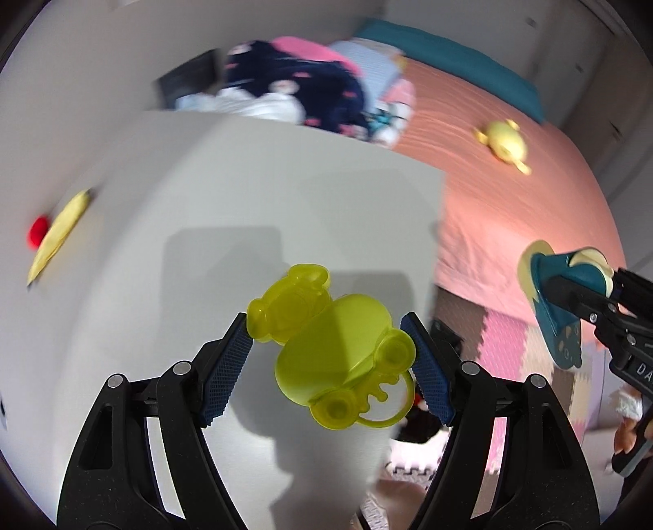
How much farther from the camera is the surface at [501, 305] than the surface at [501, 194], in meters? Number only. 0.195
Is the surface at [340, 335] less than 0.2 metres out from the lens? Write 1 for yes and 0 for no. 1
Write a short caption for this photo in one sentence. A black gripper holds a yellow-green plastic toy over a white table, with a bed in the background.
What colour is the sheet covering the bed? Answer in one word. Pink
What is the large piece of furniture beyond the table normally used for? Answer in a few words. Sleeping or resting on
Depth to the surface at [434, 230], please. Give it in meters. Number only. 0.213
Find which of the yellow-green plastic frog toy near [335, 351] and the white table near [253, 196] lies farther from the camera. white table
